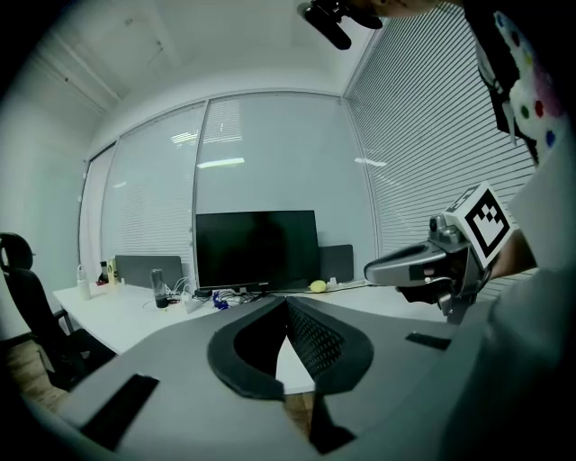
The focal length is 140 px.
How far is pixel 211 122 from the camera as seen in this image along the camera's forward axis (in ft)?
3.008

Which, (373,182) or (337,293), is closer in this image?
(337,293)

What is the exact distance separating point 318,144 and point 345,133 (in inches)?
12.08

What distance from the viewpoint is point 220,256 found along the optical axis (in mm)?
597

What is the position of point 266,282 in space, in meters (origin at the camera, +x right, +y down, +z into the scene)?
(-0.104, 0.262, 0.637)

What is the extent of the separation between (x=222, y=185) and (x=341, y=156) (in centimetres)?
91.7

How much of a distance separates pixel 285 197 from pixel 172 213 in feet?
2.752

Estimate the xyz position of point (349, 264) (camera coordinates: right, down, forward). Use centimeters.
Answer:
(40.2, 22.9, 82.5)

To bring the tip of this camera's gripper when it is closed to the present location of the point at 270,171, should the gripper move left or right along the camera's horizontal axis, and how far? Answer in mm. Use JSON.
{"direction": "left", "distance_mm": 130}

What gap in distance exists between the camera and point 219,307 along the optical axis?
0.538m

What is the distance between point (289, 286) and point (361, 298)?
40.6 cm

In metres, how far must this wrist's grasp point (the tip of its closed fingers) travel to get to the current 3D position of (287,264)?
0.583

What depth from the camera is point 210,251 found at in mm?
587

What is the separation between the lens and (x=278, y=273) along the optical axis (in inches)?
25.99

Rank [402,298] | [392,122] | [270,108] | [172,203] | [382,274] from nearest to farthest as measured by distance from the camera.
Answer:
[382,274] < [402,298] < [392,122] < [172,203] < [270,108]

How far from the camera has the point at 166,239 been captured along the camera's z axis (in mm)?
793

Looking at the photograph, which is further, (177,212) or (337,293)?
(177,212)

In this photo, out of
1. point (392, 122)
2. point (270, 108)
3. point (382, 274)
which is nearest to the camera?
point (382, 274)

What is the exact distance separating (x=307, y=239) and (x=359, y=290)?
42.2 centimetres

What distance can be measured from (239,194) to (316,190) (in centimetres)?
52.1

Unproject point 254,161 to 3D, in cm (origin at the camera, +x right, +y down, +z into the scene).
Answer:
(-24.1, -48.5, 89.6)

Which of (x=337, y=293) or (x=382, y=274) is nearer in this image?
(x=382, y=274)

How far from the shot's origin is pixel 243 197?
0.867 meters

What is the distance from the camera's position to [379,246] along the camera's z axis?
0.882 meters

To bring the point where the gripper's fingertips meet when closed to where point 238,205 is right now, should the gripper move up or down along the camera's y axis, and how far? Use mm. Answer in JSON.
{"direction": "up", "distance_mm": 209}

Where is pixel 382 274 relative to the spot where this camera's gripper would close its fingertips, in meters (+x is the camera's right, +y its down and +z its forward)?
(0.103, -0.001, 0.026)

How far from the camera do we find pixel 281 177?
89.5cm
